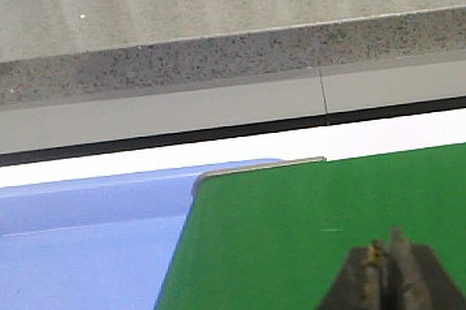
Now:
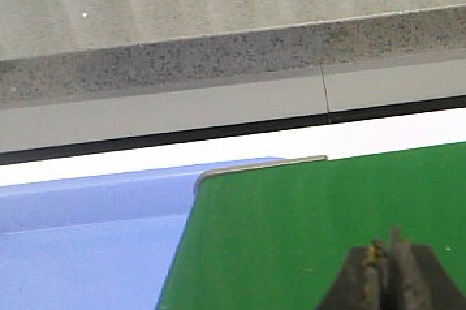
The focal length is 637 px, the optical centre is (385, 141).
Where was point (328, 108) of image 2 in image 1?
[326, 109]
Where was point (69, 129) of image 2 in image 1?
[68, 131]
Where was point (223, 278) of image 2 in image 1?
[221, 279]
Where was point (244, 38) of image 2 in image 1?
[242, 39]
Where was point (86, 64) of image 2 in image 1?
[84, 66]
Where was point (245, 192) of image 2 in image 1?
[243, 193]
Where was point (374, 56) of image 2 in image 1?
[372, 57]
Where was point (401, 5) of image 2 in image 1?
[399, 7]
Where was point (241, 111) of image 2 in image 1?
[239, 112]
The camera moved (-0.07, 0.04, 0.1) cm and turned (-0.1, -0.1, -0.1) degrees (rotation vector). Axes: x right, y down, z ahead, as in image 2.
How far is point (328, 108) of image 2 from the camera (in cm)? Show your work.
Same point in image 1: (326, 109)
Lens distortion: small
Without the rotation = (326, 109) rotated by (0.1, 0.1, 0.1) degrees = (327, 108)
Shift in x = 327 − 328 = -1 px, too small to triangulate
Depth ≈ 57.3 cm
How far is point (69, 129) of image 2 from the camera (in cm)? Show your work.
Same point in image 1: (68, 131)
Lens distortion: small
Without the rotation = (68, 131) rotated by (0.1, 0.1, 0.1) degrees = (69, 129)
Shift in x = 69 − 69 = 0 px, too small to triangulate
Depth ≈ 56.0 cm
